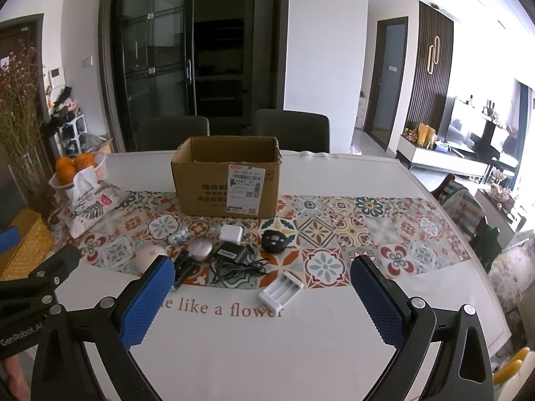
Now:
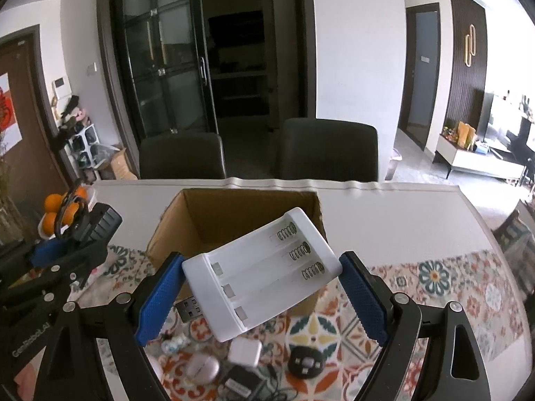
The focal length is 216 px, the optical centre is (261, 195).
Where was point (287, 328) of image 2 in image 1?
[258, 225]
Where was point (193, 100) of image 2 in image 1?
[177, 97]
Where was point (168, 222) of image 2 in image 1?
[182, 152]
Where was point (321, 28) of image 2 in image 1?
[292, 39]
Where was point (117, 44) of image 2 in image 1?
[113, 41]
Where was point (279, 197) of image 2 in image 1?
[250, 140]
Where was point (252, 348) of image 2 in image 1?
[236, 230]
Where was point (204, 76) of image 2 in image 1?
[189, 76]
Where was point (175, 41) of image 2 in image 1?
[164, 44]
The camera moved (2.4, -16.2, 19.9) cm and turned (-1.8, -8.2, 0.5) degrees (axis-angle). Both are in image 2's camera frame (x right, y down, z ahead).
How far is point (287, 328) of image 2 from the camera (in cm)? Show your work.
Same point in image 1: (258, 225)
Lens distortion: too large to triangulate
Estimated depth: about 30.1 cm
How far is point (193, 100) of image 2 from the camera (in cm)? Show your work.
Same point in image 1: (177, 97)
Lens distortion: too large to triangulate
Estimated depth: about 141.7 cm
